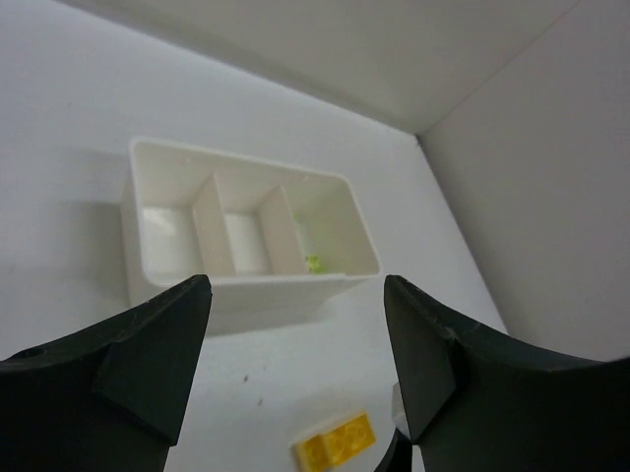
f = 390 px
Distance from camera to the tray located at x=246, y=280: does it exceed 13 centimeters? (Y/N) Y
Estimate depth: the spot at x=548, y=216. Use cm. I'd estimate 72.5 centimeters.
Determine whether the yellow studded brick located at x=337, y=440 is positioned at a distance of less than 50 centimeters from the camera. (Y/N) Y
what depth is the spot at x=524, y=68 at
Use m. Looks like 0.778 meters.
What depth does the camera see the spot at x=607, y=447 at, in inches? Approximately 1.7 inches.
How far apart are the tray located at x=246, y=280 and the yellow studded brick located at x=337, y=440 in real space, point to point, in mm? They're about 184 millimeters apart.
